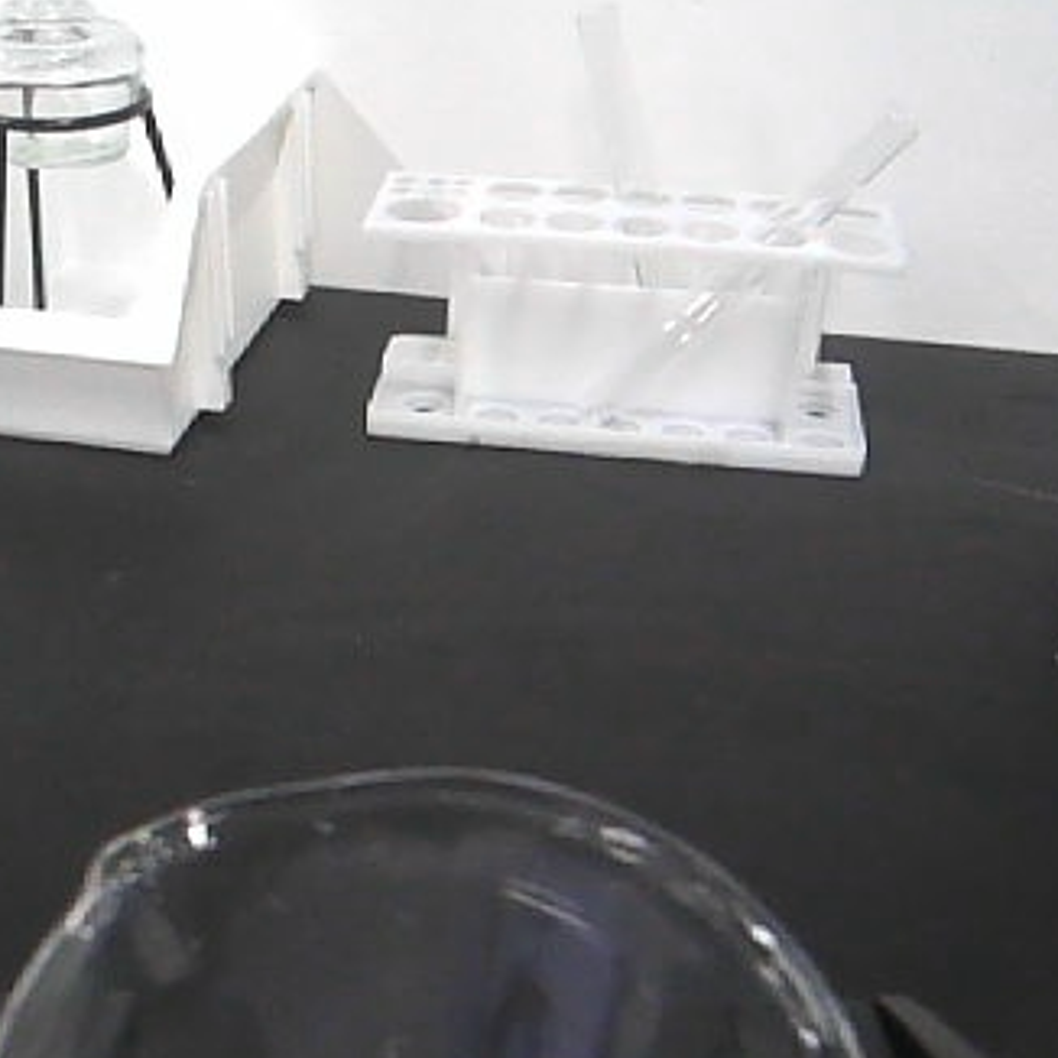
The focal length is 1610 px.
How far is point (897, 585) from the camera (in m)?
0.613
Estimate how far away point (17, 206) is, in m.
0.687
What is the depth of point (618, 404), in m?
0.707
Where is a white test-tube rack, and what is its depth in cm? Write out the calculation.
Pixel: (627, 322)
Edges: (618, 456), (638, 190)
Size in pixels = √((638 − 618)² + (456 − 190)²) = 267 px
True size ≈ 11.0 cm
Distance = focal length × true size ÷ size in pixels = 1610 × 11.0 ÷ 267 = 66.3 cm
